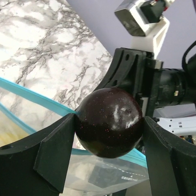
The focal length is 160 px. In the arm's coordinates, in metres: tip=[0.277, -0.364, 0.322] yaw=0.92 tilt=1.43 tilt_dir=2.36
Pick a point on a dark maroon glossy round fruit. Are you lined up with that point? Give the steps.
Dark maroon glossy round fruit: at (110, 123)
Spot straight below the gripper: (107, 120)
Gap right in the image ≈ -0.013 m
Gap up in the image ≈ -0.011 m
Image right, in the arm's axes = (cos(yaw), sin(yaw)) = (cos(0.92), sin(0.92)) = (0.606, 0.796)
Image up, in the arm's axes = (-sin(yaw), cos(yaw)) = (-0.796, 0.606)
Move = gap right × image right + gap up × image up = -0.013 × (0.606, 0.796) + (-0.011) × (-0.796, 0.606) = (0.001, -0.017) m
Target = tip + move = (0.277, -0.364) + (0.001, -0.017) = (0.278, -0.381) m
Distance to move = √(0.001² + (-0.017)²) = 0.017 m
Lined up (within 0.02 m)? 0.017 < 0.02, so yes
